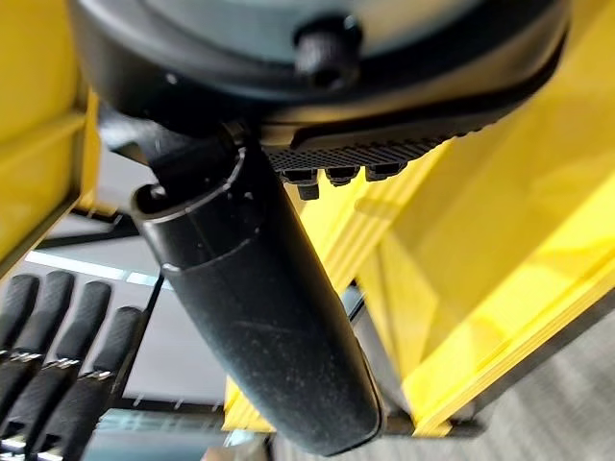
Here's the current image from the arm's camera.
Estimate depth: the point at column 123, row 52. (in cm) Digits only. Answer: 4.3
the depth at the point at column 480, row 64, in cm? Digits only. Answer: 4.7
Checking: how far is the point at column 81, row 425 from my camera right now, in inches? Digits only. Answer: 5.6
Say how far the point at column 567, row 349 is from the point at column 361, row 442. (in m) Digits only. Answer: 0.642
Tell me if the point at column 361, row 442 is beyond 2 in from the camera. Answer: yes
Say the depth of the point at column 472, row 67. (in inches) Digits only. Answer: 1.8
